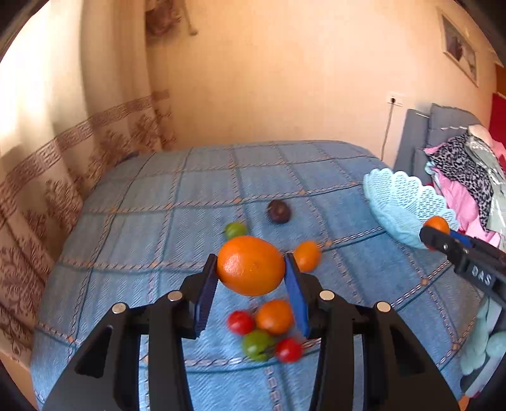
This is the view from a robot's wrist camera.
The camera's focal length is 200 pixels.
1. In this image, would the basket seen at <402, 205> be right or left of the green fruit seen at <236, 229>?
Right
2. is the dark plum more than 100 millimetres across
No
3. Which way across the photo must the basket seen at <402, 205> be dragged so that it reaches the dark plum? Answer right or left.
Left
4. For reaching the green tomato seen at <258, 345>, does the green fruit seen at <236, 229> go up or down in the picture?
Down
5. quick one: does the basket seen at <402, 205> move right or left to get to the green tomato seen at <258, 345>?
Left
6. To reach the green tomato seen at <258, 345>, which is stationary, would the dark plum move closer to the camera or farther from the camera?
Closer
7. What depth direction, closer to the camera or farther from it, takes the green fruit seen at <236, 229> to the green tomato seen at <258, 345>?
Closer
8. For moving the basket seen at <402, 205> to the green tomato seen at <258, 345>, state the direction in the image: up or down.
Down
